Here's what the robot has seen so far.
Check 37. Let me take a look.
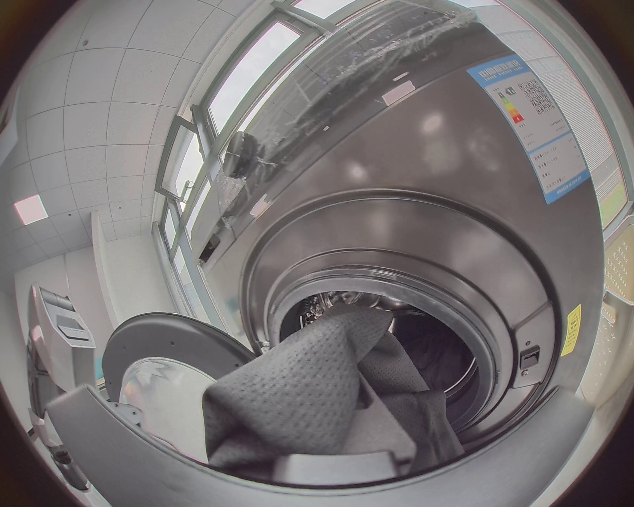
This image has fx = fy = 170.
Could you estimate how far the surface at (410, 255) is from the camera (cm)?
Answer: Approximately 13.4 centimeters
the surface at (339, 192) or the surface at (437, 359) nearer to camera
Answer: The surface at (339, 192)
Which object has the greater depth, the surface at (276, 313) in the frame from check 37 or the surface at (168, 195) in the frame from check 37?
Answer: The surface at (168, 195) in the frame from check 37
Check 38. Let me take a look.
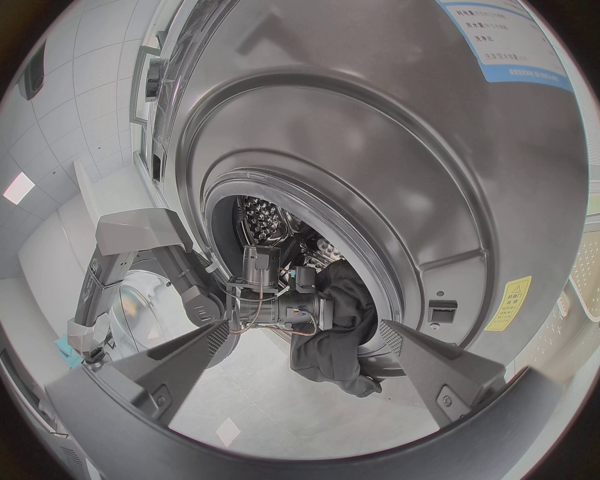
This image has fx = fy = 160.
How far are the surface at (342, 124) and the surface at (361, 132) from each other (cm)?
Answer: Approximately 1.1 centimeters
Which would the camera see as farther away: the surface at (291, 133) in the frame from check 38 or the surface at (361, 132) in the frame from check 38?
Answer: The surface at (291, 133) in the frame from check 38
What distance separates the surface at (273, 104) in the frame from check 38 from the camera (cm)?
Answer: Approximately 7.9 centimeters
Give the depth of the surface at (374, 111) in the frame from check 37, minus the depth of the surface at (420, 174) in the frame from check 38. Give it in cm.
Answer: 4.7 centimeters
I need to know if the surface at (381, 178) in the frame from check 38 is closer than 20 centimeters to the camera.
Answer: Yes
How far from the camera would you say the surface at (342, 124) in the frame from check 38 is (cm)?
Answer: Approximately 6.9 centimeters
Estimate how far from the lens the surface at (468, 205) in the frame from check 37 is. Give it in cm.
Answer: Approximately 9.7 centimeters
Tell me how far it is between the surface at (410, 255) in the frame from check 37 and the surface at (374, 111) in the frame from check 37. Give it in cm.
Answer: Approximately 12.2 centimeters
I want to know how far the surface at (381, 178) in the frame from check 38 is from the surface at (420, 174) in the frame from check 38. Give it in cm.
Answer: Approximately 2.0 centimeters
